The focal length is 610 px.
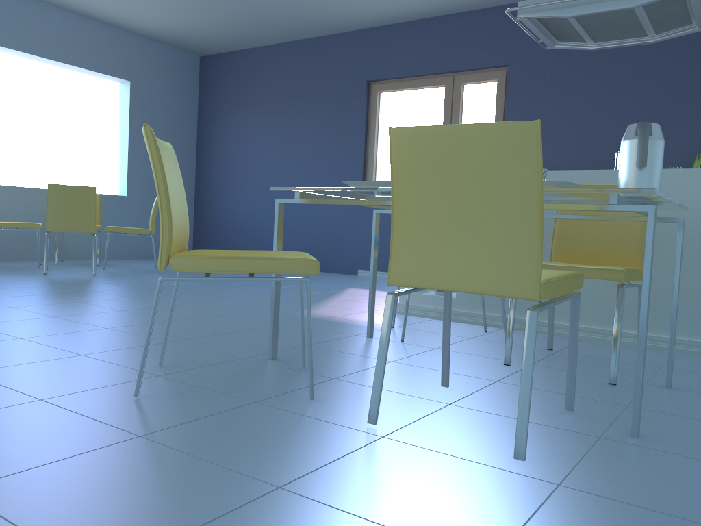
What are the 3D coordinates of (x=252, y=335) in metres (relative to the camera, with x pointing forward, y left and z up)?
(2.54, 0.41, -0.30)

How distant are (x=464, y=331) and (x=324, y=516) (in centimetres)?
204

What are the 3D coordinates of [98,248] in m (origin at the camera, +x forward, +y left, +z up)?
(5.80, 2.41, 0.13)

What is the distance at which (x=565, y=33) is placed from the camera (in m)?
3.30

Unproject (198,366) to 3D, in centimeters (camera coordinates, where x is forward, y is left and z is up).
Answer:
(195, 49, -33)

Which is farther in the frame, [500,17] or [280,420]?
[500,17]

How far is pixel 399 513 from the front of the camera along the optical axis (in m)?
1.00

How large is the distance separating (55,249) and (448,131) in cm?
580

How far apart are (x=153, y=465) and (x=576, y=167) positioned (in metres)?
4.61

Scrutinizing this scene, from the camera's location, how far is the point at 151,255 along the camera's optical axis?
280 inches

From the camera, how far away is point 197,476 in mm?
1100

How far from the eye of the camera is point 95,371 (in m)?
1.81

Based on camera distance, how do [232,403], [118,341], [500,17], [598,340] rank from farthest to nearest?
1. [500,17]
2. [598,340]
3. [118,341]
4. [232,403]

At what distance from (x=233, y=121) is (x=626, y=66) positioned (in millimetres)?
4290

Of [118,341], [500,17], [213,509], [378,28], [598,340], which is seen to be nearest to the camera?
[213,509]

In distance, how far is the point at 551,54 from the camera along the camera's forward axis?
5.10 metres

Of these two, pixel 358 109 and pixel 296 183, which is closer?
pixel 358 109

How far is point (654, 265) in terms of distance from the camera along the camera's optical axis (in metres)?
2.70

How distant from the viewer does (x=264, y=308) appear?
338 centimetres

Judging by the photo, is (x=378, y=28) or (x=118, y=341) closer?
(x=118, y=341)

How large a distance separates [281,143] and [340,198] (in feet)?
15.6

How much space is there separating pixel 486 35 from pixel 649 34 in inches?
95.5

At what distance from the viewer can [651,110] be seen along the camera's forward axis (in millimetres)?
4681
